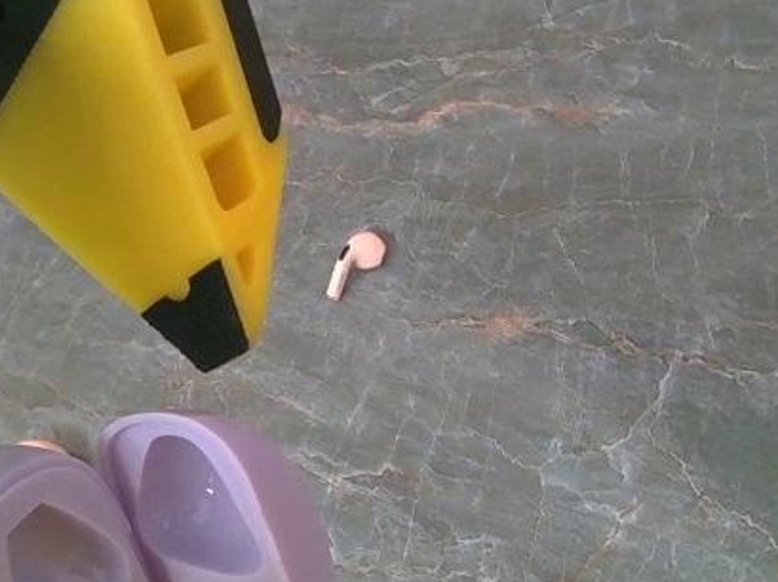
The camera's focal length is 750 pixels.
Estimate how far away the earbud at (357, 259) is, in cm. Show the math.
Real size: about 3.1 cm
Endpoints: (327, 290), (380, 237)
Apparent size = sqrt((380 - 327)^2 + (290 - 237)^2) = 75 px
Distance from the camera = focal length * real size / apparent size = 750 * 3.1 / 75 = 31.0 cm
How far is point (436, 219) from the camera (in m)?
0.321
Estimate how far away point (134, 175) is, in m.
0.111
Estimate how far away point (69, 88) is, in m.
0.108
